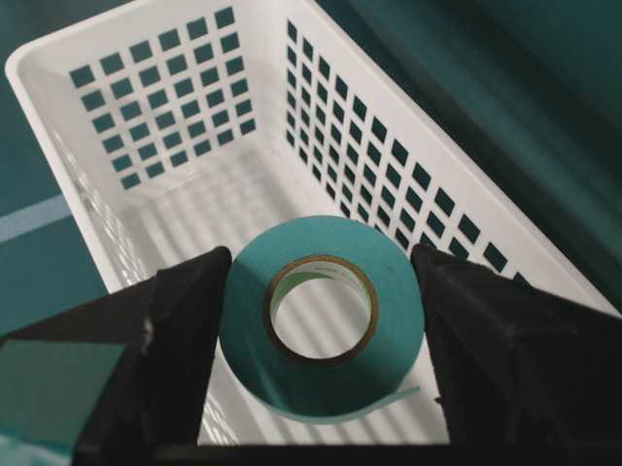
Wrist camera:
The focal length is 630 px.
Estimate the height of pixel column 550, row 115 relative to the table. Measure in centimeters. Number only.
4.1
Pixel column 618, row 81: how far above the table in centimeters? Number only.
7.7
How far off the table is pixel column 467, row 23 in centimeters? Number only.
3.9
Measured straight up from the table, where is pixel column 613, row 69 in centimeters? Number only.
8.0
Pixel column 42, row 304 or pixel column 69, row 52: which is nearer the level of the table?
pixel column 42, row 304
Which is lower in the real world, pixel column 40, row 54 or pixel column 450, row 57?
pixel column 450, row 57
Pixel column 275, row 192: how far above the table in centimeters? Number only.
0.0
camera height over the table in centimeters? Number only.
31.1
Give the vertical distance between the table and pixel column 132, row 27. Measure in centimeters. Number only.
11.1
